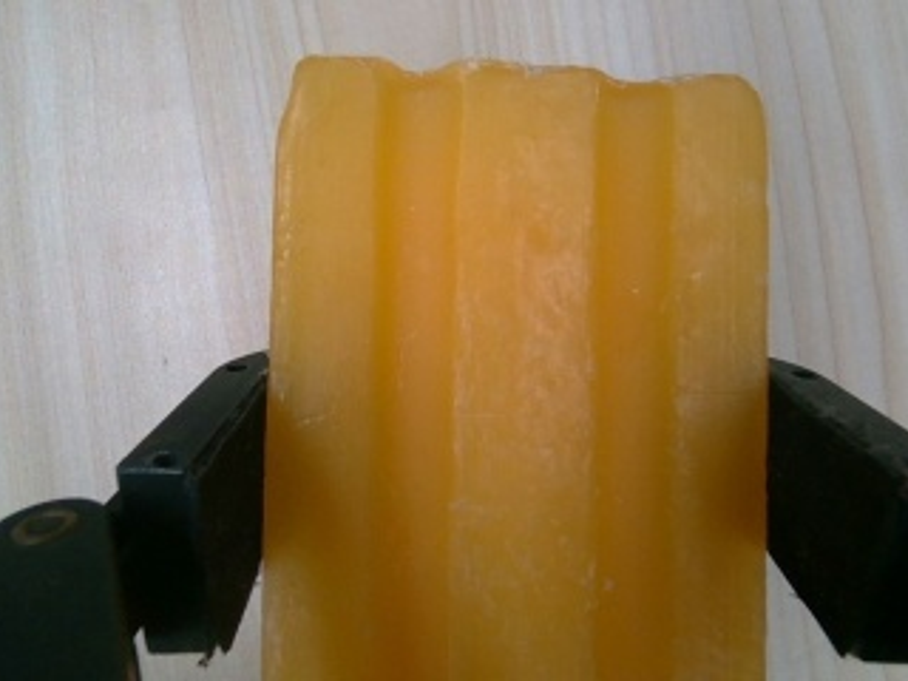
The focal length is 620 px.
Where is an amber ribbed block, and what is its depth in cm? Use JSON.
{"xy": [515, 285], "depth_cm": 7.7}
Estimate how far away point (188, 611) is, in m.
0.068
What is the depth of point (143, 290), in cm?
16.8
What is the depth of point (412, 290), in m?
0.079
